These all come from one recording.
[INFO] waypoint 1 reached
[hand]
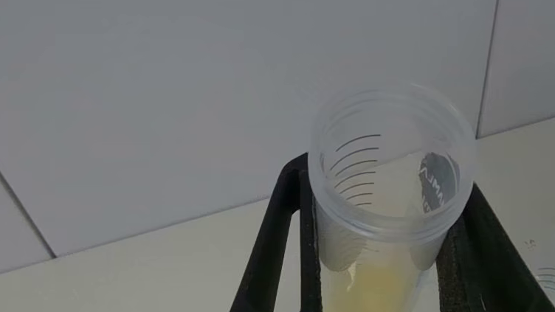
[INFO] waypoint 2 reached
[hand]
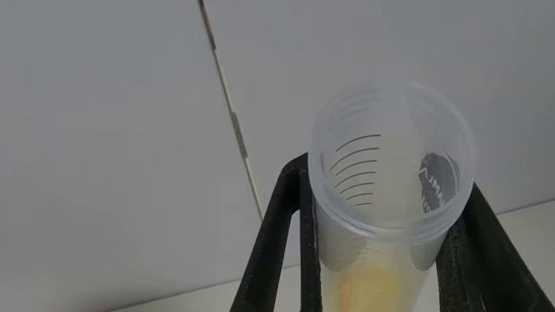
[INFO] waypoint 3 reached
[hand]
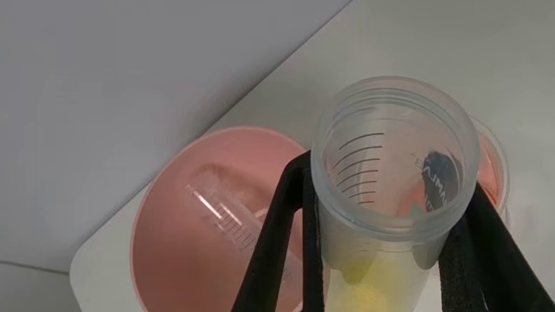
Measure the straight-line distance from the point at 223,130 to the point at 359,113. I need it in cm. approximately 23.9 centimetres
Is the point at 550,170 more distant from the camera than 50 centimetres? no
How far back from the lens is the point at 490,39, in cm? approximately 36.2 centimetres
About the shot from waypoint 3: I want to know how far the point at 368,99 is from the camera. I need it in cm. approximately 11.1 centimetres
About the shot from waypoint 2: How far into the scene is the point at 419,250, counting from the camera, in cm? approximately 9.7 centimetres
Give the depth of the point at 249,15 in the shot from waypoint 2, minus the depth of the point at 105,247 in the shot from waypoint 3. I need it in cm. -9.8 centimetres
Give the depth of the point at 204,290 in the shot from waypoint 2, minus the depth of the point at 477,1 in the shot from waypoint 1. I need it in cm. 14.1 centimetres
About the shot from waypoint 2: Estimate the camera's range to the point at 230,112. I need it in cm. approximately 40.0 centimetres
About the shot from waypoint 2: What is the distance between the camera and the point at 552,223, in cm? approximately 48.6 centimetres
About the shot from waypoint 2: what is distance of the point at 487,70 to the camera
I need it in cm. approximately 40.3 centimetres
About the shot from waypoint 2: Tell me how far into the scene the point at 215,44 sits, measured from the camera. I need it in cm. approximately 36.9 centimetres
